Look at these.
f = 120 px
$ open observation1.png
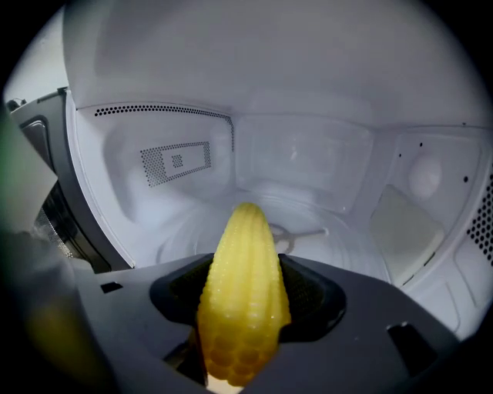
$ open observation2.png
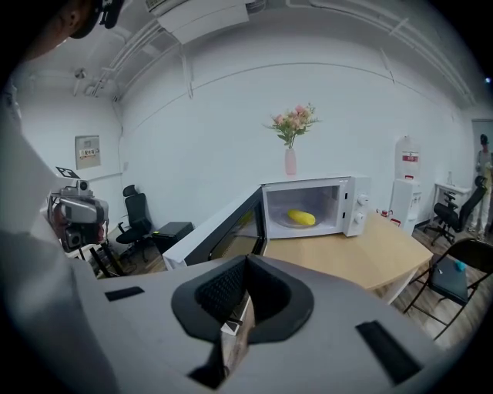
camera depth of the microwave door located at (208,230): 5.8 inches
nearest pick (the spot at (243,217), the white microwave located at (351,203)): the spot at (243,217)
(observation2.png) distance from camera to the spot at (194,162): 48.9 inches
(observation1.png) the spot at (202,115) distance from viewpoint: 6.7 inches
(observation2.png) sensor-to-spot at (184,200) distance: 55.6 inches
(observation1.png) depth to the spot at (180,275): 2.5 inches
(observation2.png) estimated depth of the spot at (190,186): 52.6 inches
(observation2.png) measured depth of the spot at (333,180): 14.2 inches
